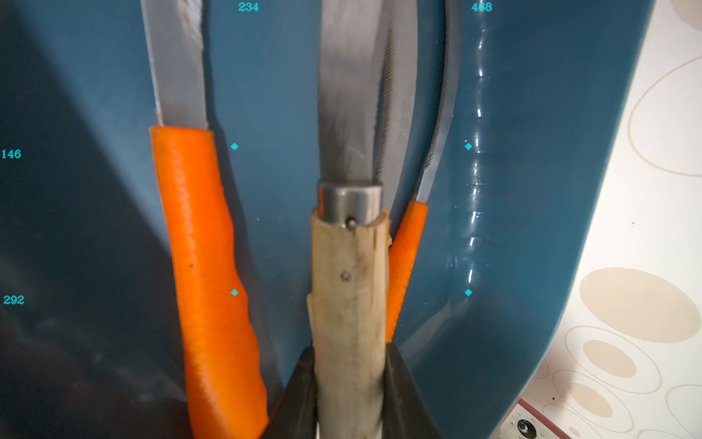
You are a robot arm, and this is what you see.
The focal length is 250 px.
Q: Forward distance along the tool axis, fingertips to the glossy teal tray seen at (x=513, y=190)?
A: 92mm
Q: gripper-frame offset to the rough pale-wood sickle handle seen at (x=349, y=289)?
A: 1mm to the left, 45mm up, 14mm back
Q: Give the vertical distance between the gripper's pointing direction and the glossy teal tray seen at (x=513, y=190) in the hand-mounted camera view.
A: 30mm up
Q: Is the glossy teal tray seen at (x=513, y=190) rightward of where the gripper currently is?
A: yes
